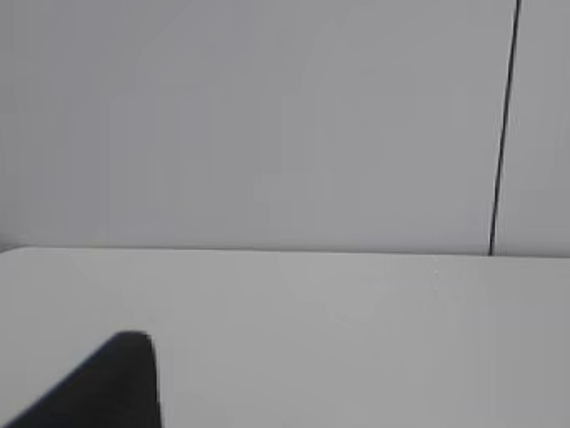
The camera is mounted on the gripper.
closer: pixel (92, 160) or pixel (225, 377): pixel (225, 377)
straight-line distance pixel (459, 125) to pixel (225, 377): 9.8 inches
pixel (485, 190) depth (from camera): 25.0 inches
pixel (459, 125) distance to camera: 24.0 inches
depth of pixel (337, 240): 26.4 inches
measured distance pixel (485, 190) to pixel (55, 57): 13.4 inches
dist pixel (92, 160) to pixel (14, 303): 4.7 inches
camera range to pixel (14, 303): 25.0 inches
